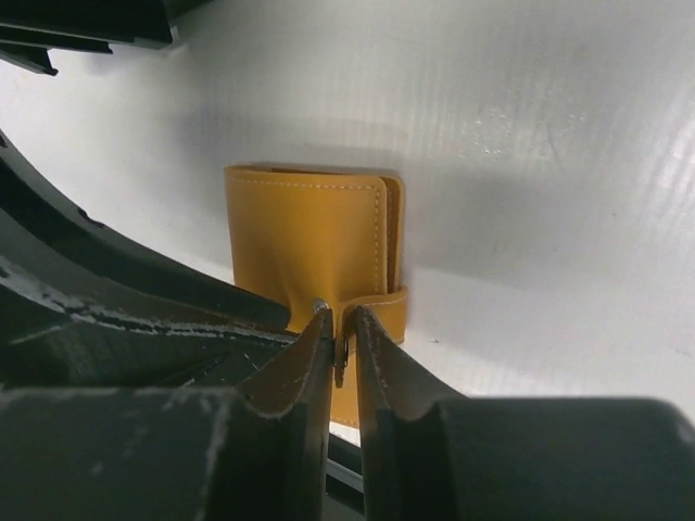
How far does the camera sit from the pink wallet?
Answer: I'd need a view that shows the pink wallet, and this one doesn't.
Need depth of the wallet from the camera.
Answer: Approximately 16.6 centimetres.
